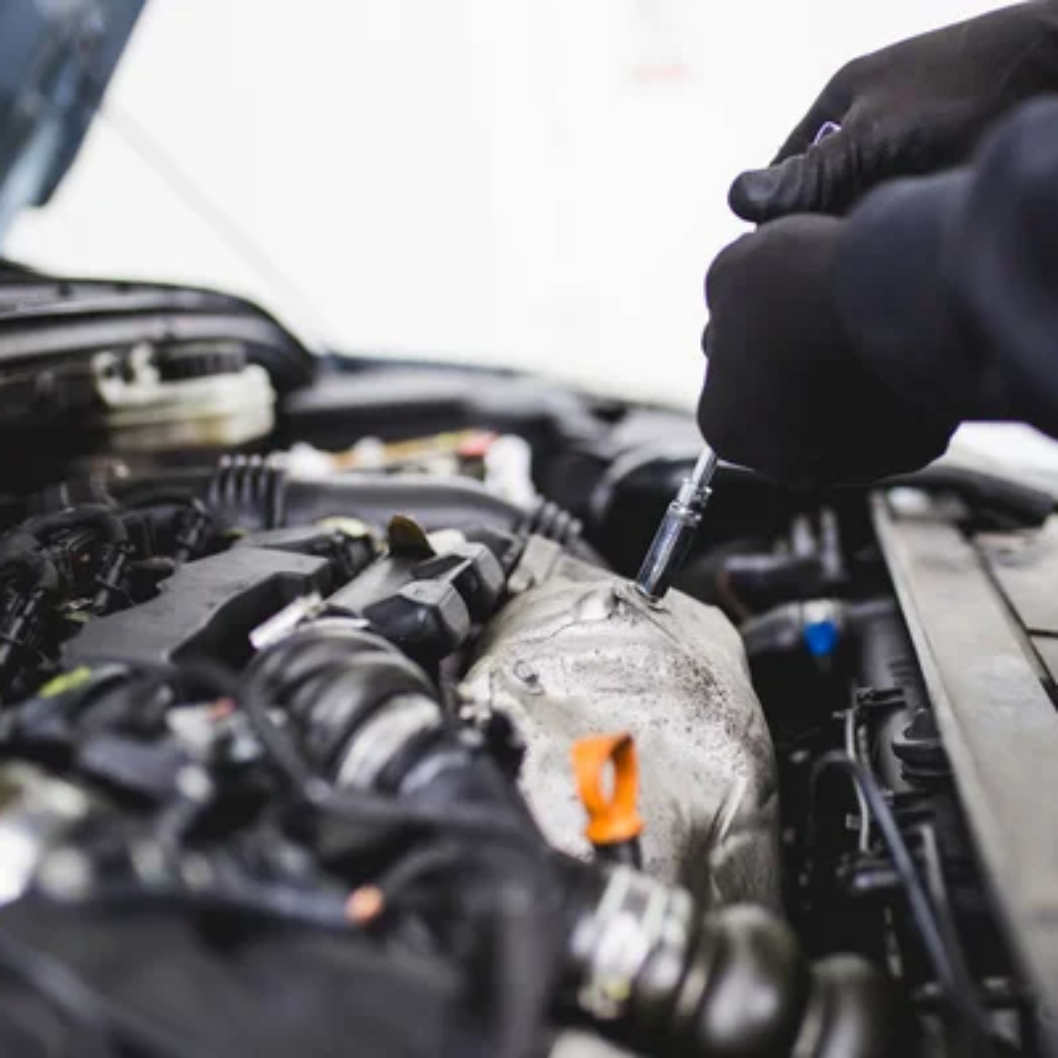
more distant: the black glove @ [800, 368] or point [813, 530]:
point [813, 530]
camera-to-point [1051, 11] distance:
0.660m
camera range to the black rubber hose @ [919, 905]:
0.519m
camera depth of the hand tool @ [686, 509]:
0.709m
